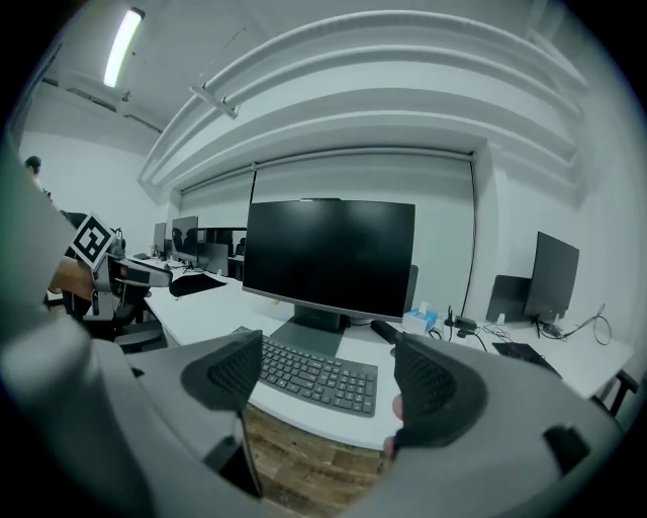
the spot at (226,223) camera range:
144.5 centimeters.
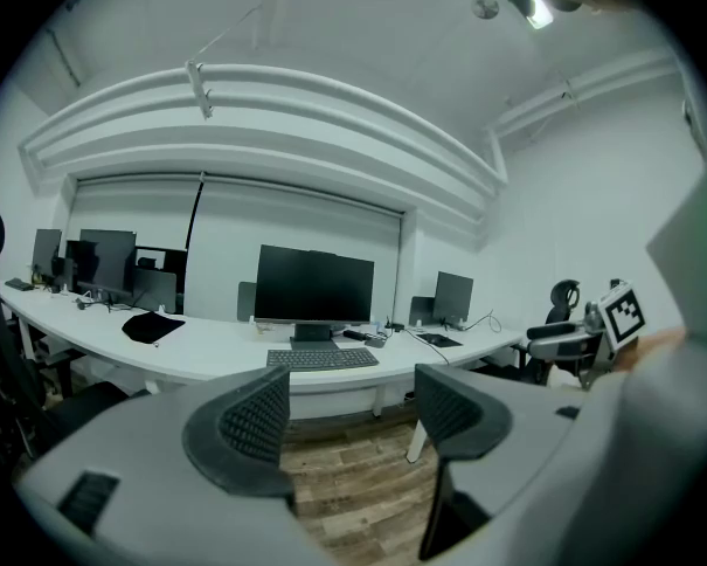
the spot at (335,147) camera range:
108.7 centimeters.
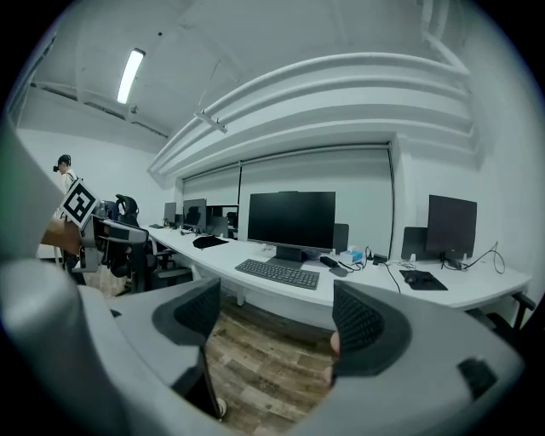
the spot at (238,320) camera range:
107.1 centimeters.
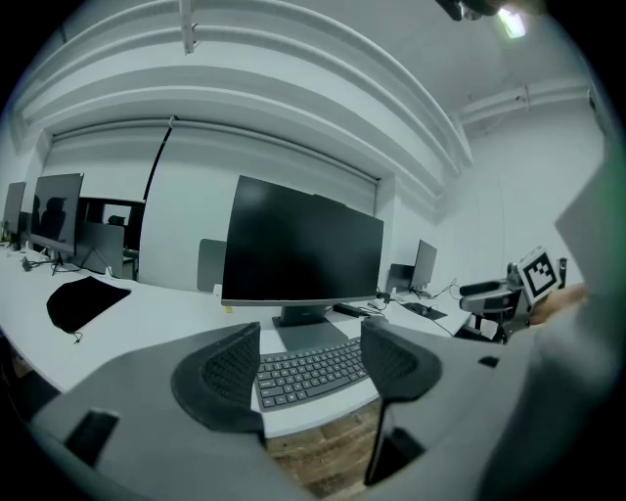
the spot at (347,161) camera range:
111.7 centimeters.
